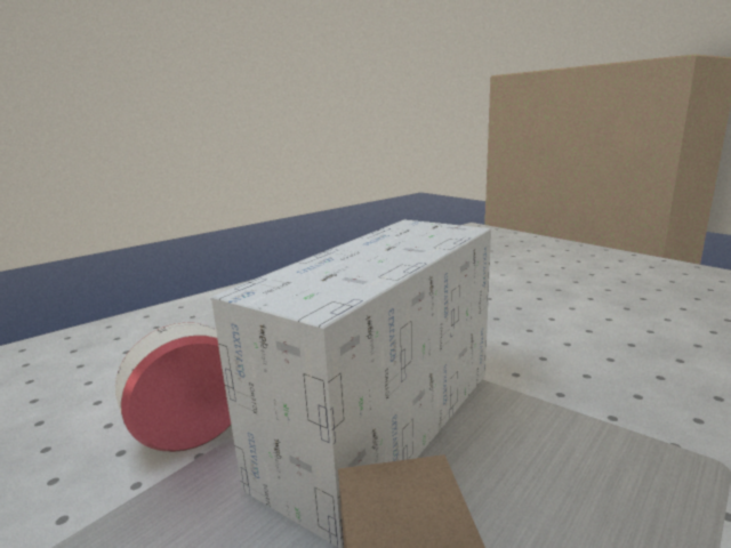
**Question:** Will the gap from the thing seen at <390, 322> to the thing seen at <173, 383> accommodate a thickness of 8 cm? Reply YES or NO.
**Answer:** NO

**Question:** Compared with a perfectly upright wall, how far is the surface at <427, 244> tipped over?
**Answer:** around 90 degrees

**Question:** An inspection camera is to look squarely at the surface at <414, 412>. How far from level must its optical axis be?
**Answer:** around 0 degrees

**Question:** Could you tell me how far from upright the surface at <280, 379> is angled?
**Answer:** around 0 degrees

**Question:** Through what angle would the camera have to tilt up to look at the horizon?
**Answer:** around 19 degrees

